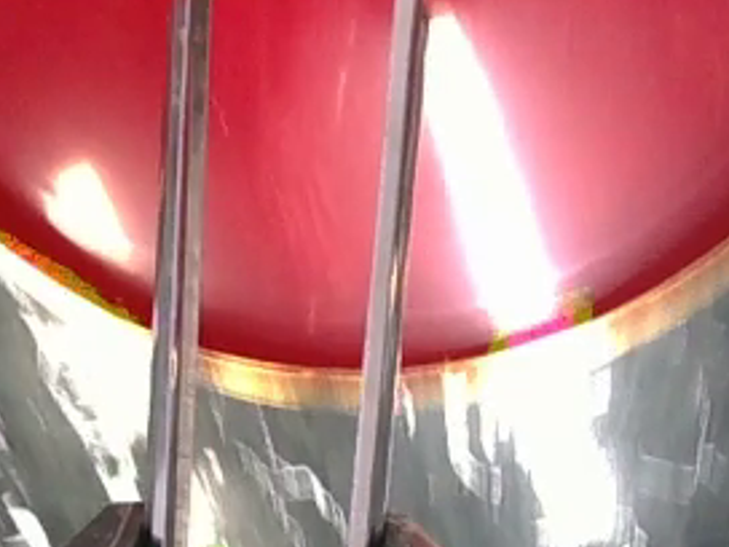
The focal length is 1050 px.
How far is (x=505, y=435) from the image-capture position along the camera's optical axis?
0.324 meters

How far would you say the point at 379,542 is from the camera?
13.4cm

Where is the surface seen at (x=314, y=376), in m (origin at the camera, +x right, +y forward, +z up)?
(-0.014, 0.291, -0.029)

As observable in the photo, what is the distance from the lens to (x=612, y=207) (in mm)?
310

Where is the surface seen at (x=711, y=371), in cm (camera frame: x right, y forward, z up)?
(10.5, 32.5, -3.0)

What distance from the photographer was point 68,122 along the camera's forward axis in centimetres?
29.8

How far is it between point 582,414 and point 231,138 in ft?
0.442

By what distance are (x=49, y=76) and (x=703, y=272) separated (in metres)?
0.188

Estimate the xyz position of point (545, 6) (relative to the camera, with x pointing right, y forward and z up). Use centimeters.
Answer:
(4.9, 30.1, 7.2)

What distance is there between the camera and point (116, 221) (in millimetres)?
303

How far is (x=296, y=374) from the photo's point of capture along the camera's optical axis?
0.952 feet

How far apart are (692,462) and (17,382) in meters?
0.211

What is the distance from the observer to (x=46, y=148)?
0.299m

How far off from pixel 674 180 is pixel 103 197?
16.3 centimetres

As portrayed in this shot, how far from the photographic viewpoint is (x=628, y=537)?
0.332 metres

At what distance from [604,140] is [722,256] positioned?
0.152 ft

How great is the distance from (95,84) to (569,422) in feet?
0.567

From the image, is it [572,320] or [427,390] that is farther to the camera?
[427,390]

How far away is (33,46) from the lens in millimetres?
294
